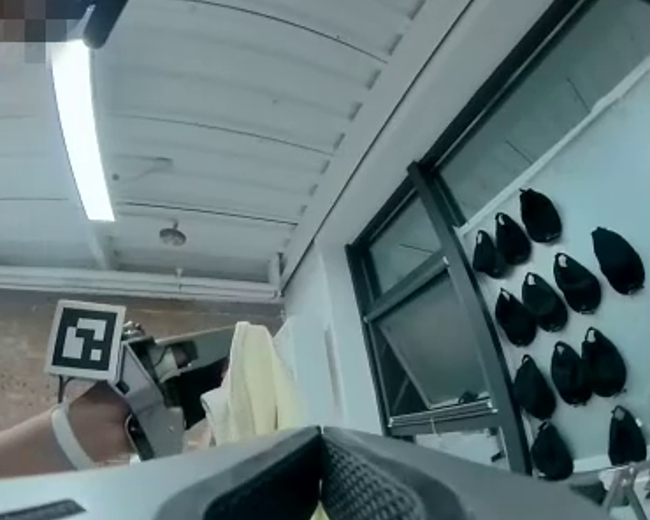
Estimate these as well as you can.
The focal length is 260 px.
### Quick one: depth of the surface at column 195, row 222?
Options: 22.31 m | 4.90 m | 10.45 m | 2.29 m
2.29 m

### Based on this photo, what's the distance between the surface at column 373, row 229 and the surface at column 236, row 164?
Options: 0.58 m | 1.19 m | 0.14 m | 0.28 m
1.19 m

### Estimate the distance between the camera and the surface at column 459, row 238.
Options: 0.78 m | 1.39 m
1.39 m

### Do you think the surface at column 491, row 373 or the surface at column 250, row 81 is closer to the camera?
Options: the surface at column 491, row 373 | the surface at column 250, row 81
the surface at column 491, row 373

### Measure how far the surface at column 250, row 81 and the surface at column 459, row 238 are from each other.
Options: 2.75 m | 0.82 m | 1.50 m
1.50 m

### Verify: the surface at column 373, row 229 has smaller depth from the camera than the surface at column 410, row 137.
Options: Yes | No
No

### From the camera, how far is the surface at column 236, row 164?
Options: 0.98 m | 1.90 m
1.90 m

